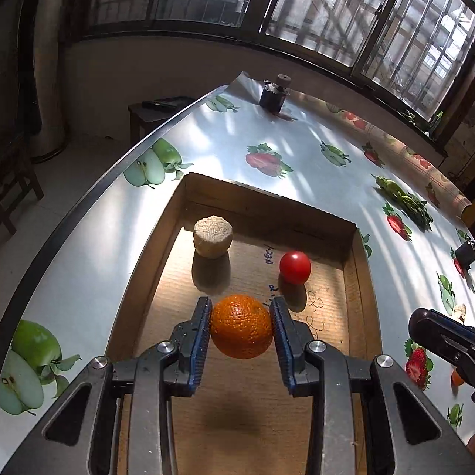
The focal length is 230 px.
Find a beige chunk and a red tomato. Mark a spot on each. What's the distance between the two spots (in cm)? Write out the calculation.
Beige chunk: pixel (212, 232), depth ≈ 18.6 cm
Red tomato: pixel (294, 263), depth ≈ 19.4 cm
Difference in the image plane ≈ 7.5 cm
Depth difference = 19.4 - 18.6 = 0.8 cm
Straight-line distance = sqrt(difference in the image plane^2 + depth difference^2) = sqrt(7.5^2 + 0.8^2) = 7.5 cm
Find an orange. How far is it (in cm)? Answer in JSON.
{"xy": [241, 332], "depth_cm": 9.7}
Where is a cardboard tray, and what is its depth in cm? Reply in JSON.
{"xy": [241, 424], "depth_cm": 12.9}
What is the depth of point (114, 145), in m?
1.350
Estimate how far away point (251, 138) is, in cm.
36.1
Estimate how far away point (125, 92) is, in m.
1.057
